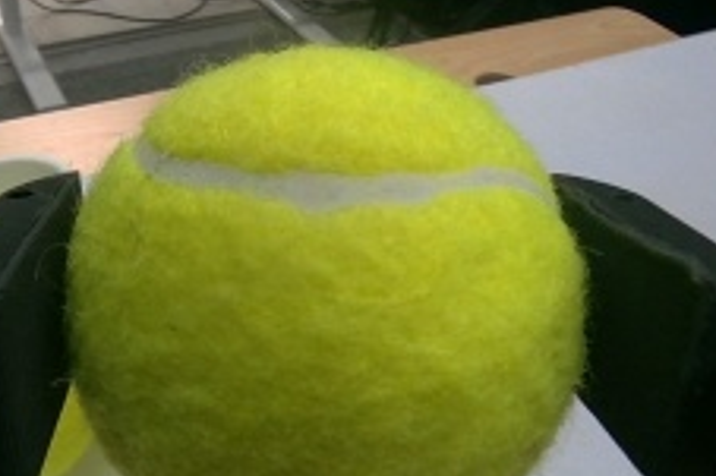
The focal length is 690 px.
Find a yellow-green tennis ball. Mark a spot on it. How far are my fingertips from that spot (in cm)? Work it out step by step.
Where the fingertips would meet: at (298, 251), depth: about 10.8 cm
Yellow-green tennis ball: at (326, 266), depth: about 6.0 cm
Forward = object depth - fingertip depth = 6.0 - 10.8 = -4.8 cm
Right of the fingertips: about 0.0 cm
Down from the fingertips: about 0.3 cm
Straight-line distance = sqrt(forward^2 + right^2 + down^2) = sqrt((-4.8)^2 + 0.0^2 + 0.3^2) = 4.8 cm
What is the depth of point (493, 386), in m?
0.065
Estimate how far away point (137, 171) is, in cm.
7.0
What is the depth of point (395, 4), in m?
1.993
